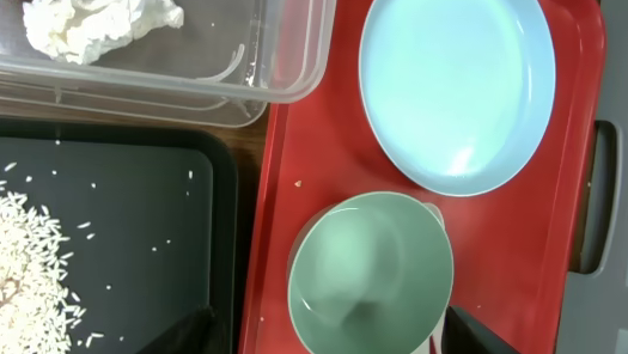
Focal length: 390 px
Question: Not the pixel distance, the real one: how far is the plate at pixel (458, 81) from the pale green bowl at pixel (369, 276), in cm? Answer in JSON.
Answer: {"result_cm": 17.0}

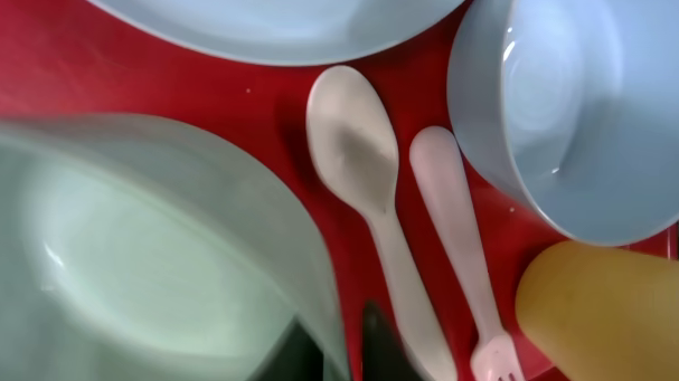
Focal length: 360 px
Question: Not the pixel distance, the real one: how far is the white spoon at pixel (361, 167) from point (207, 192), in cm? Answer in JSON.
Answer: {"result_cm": 5.7}

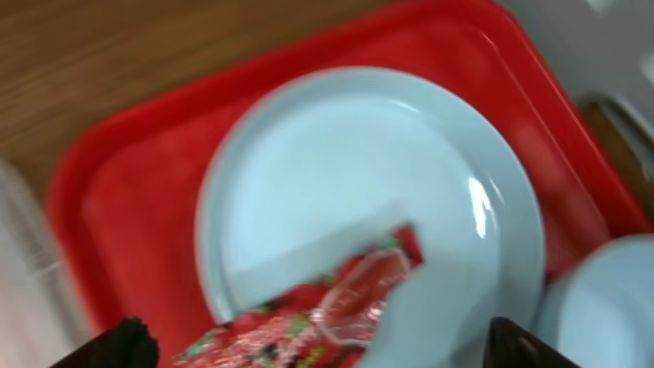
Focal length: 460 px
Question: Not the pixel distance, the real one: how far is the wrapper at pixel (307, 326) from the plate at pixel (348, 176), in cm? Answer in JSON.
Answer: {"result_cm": 8.8}

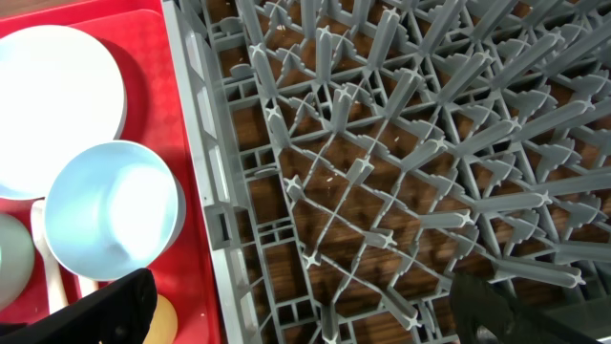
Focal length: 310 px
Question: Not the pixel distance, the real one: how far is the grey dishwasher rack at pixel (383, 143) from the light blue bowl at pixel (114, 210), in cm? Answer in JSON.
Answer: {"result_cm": 27.3}

